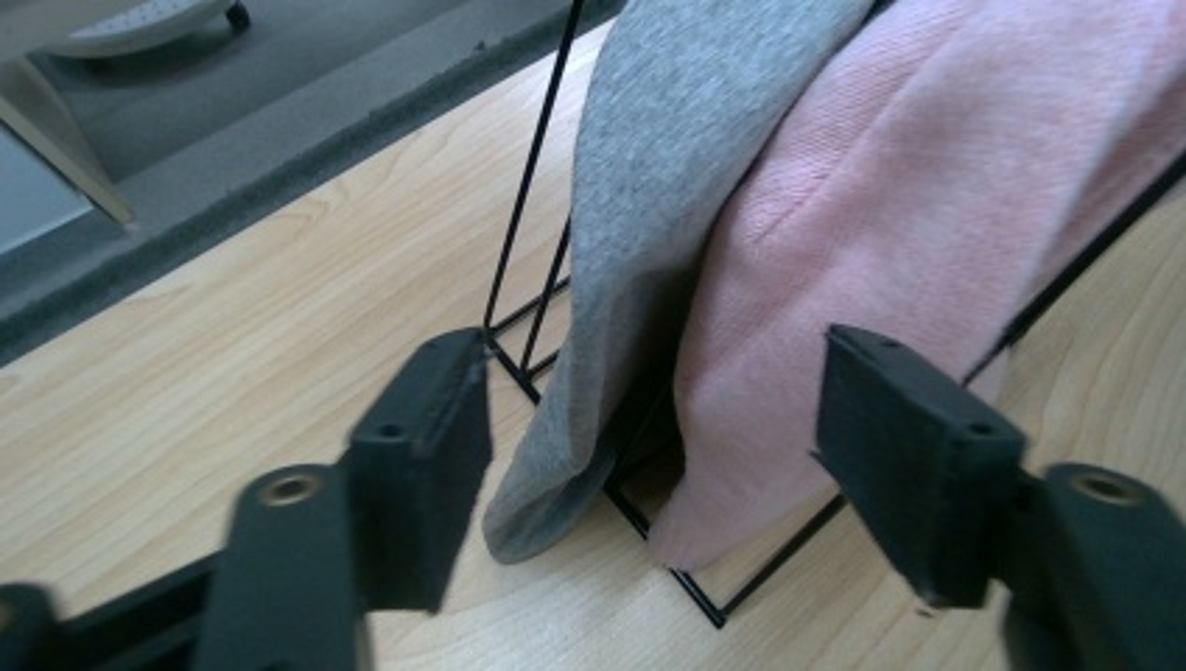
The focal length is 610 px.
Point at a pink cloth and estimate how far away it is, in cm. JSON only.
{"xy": [986, 124], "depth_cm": 9.4}
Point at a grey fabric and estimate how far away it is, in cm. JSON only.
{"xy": [709, 62], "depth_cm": 11.4}
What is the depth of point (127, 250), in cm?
111.5
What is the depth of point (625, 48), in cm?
11.4
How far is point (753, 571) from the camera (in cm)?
22.6
